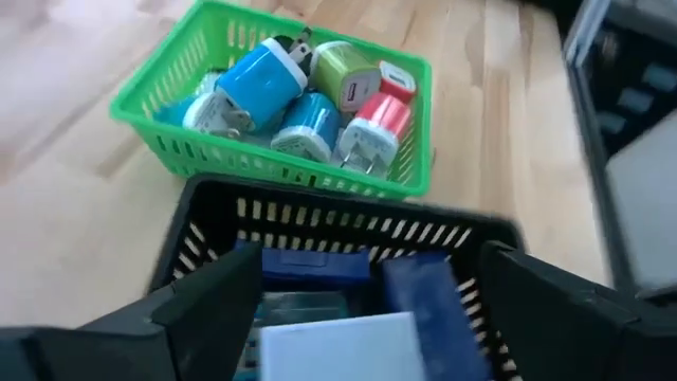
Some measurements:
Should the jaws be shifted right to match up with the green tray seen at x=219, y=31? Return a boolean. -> False
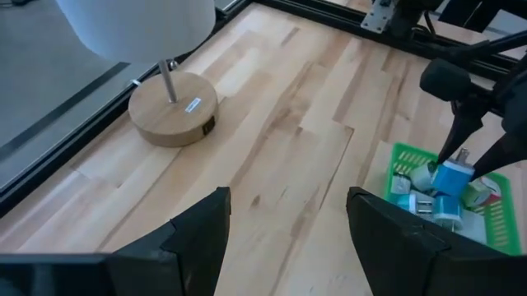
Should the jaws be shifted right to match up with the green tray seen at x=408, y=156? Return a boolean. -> True
